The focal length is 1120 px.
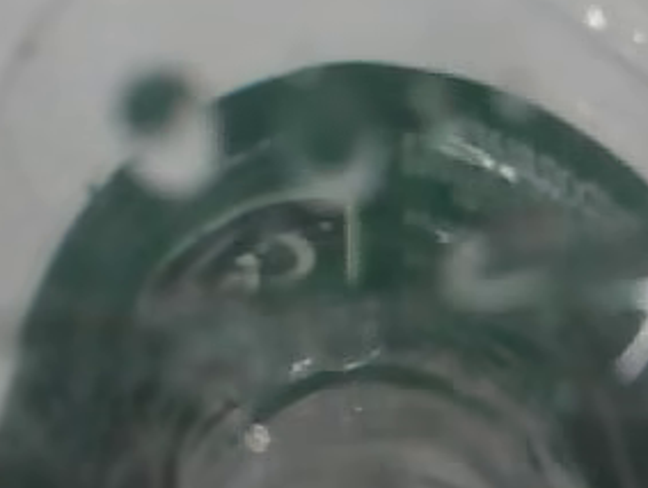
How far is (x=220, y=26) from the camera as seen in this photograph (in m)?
0.243

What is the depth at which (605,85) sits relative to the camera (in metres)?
0.225

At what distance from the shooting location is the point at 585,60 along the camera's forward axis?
0.230 meters

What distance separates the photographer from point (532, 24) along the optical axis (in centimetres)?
23.9

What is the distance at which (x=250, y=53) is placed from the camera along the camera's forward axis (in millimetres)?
237

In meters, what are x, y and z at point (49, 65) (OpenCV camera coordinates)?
(-0.058, -0.037, 0.237)

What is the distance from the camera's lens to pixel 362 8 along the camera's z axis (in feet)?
0.807

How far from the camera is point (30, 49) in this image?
0.241 m

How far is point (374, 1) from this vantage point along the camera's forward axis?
0.810 ft

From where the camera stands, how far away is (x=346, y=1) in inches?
9.74
